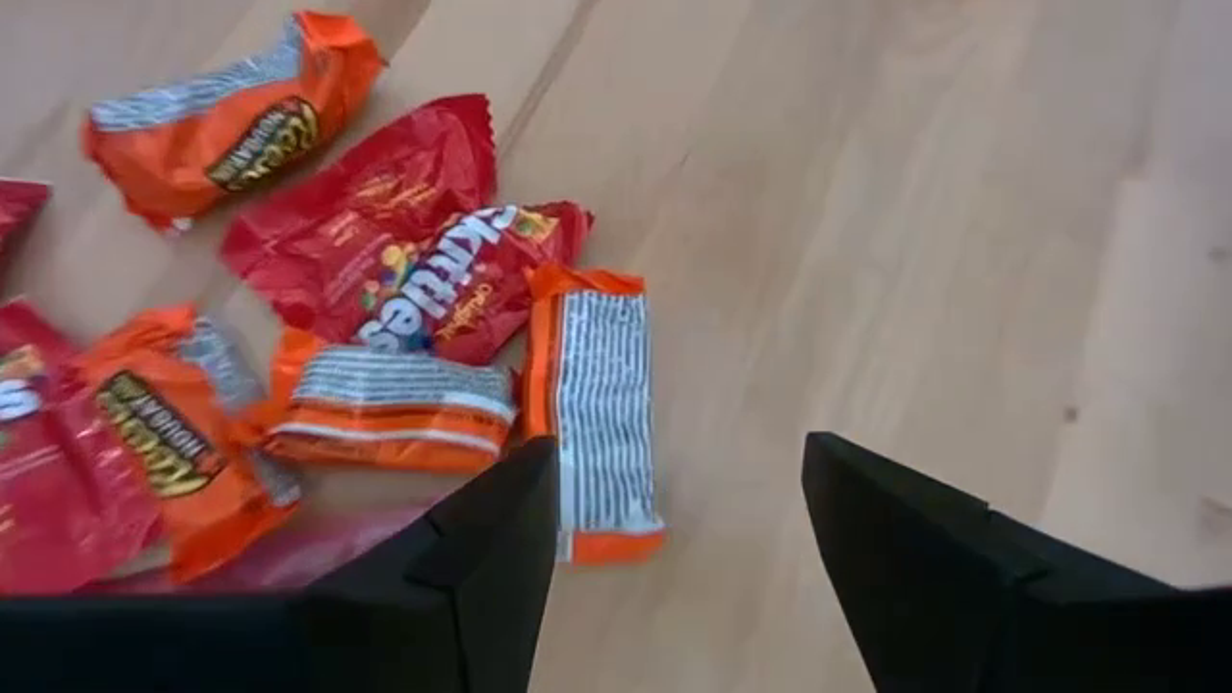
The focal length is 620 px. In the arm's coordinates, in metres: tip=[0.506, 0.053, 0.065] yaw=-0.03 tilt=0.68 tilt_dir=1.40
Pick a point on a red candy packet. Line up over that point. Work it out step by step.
Red candy packet: pixel (322, 243)
Spot straight below the gripper: (640, 483)
Error right in the picture ≈ -0.085 m
Error up in the picture ≈ 0.061 m
Picture right, in the arm's axes = (cos(yaw), sin(yaw)) = (cos(-0.03), sin(-0.03)) = (1.000, -0.030)
Picture up, in the arm's axes = (-sin(yaw), cos(yaw)) = (0.030, 1.000)
Move = error right × picture right + error up × picture up = -0.085 × (1.000, -0.030) + 0.061 × (0.030, 1.000) = (-0.083, 0.064) m
Goal = tip + move = (0.506, 0.053) + (-0.083, 0.064) = (0.423, 0.117) m
Distance to move = √((-0.083)² + 0.064²) = 0.105 m
Lined up to begin with (within 0.02 m)? 0.105 ≥ 0.02, so no
